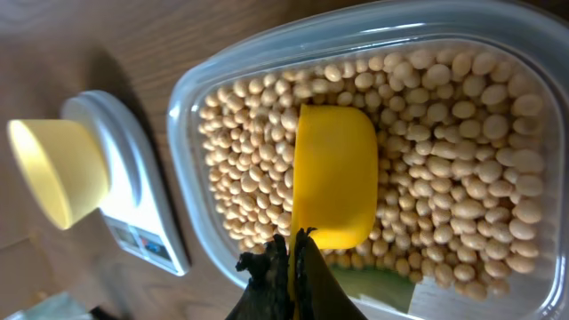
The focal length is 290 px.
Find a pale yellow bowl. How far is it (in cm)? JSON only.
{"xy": [60, 160], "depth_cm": 25.9}
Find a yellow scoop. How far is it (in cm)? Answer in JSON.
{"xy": [334, 196], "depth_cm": 11.0}
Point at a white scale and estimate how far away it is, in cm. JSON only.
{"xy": [135, 208], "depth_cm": 31.5}
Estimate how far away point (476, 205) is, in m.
0.099
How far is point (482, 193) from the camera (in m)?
0.097
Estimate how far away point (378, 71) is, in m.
0.106
